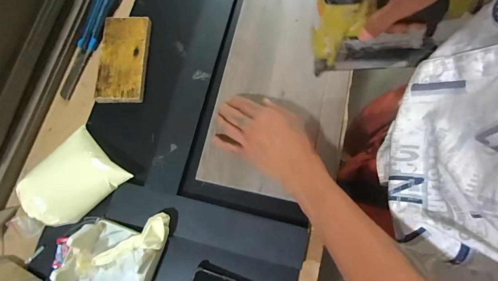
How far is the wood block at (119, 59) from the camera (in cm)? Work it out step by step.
Edges: (128, 17), (118, 103)
Actual size ≈ 14.5 cm
Size in the image = sqrt((128 - 118)^2 + (103 - 17)^2) = 87 px
Focal length ≈ 300 px
Distance = focal length * actual size / size in the image = 300 * 14.5 / 87 = 50.0 cm
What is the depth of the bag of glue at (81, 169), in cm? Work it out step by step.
Edges: (31, 218), (105, 152)
Actual size ≈ 14.1 cm
Size in the image = sqrt((105 - 31)^2 + (218 - 152)^2) = 99 px
Distance = focal length * actual size / size in the image = 300 * 14.1 / 99 = 42.7 cm
